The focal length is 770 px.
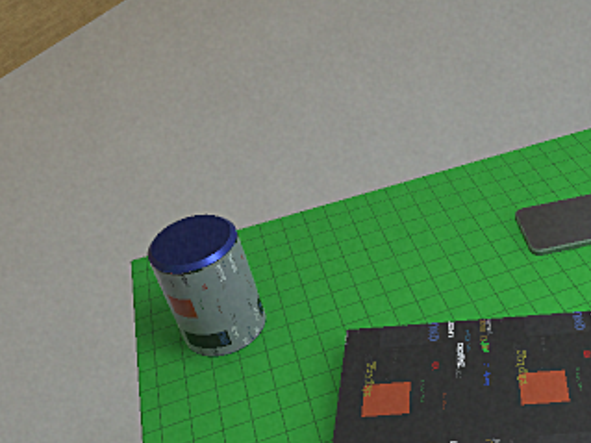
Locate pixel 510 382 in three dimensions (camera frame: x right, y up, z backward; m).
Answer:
(0.167, -0.128, -0.588)

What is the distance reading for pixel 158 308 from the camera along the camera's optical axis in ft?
2.61

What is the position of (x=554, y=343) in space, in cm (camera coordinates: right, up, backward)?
(21.0, -10.1, -60.6)

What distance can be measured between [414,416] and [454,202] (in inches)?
11.93

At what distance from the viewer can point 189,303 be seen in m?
0.68

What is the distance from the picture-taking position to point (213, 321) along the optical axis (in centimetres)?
69.4

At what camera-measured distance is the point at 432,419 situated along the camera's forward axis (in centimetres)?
58.0

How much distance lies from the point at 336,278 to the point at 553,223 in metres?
0.23

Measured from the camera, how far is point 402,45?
2.76 m

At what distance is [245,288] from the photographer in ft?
2.29

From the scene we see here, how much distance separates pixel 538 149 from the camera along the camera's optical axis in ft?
2.86

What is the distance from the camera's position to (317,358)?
0.69 metres

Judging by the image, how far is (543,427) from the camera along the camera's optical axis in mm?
549

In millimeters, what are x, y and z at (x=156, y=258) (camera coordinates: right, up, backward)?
(-110, -30, -674)
